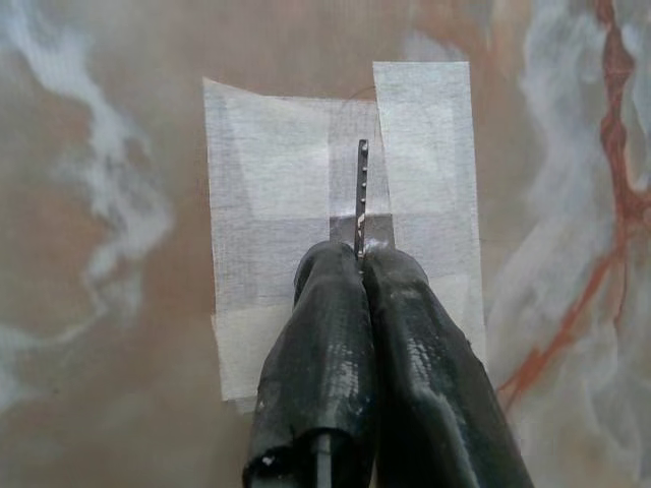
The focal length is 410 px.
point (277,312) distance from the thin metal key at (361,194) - 4.4 cm
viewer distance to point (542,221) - 15.6 cm
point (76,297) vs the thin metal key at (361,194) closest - point (76,297)
